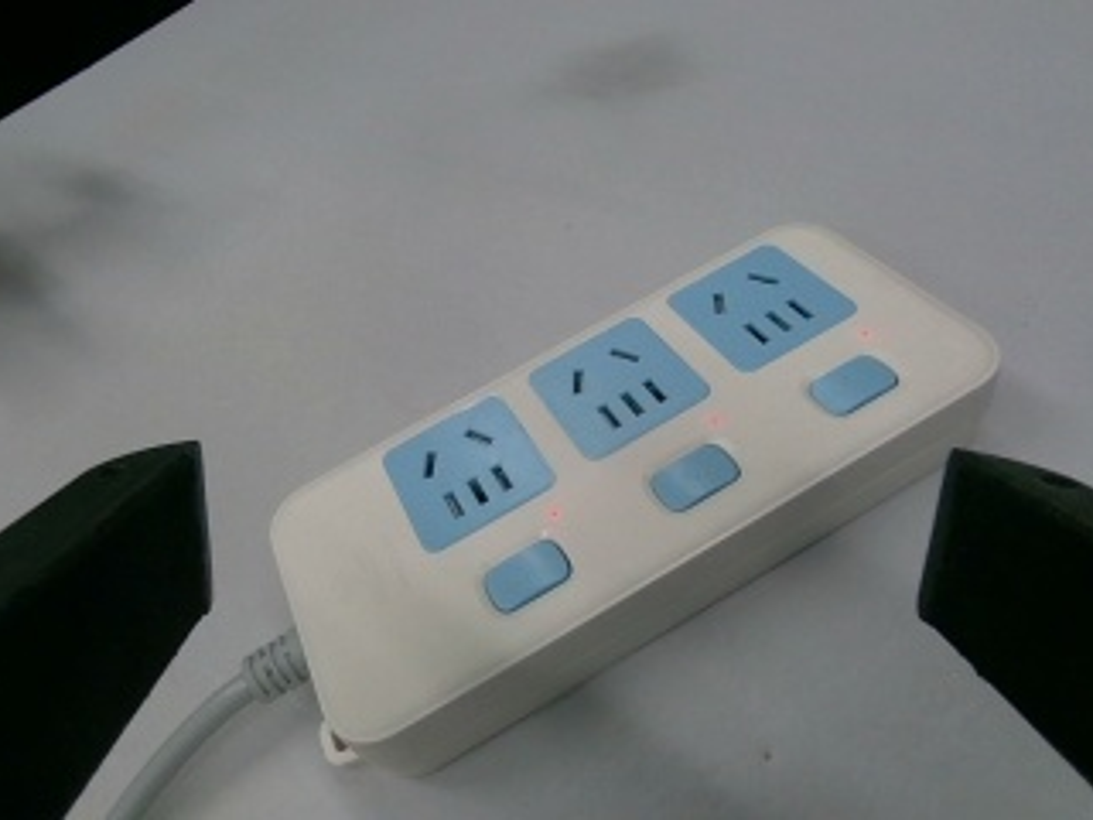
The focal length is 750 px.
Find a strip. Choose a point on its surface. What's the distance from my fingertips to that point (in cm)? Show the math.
Where the fingertips would meet: at (546, 453), depth ~ 11.2 cm
Strip: at (633, 462), depth ~ 16.7 cm
Ahead = object depth - fingertip depth = 16.7 - 11.2 = 5.5 cm
Right of the fingertips ~ 2.4 cm
Down from the fingertips ~ 0.5 cm
Distance = sqrt(ahead**2 + right**2 + down**2) = sqrt(5.5**2 + 2.4**2 + 0.5**2) = 6.0 cm
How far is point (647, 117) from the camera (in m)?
0.304
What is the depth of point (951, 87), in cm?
26.4
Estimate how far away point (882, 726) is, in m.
0.148
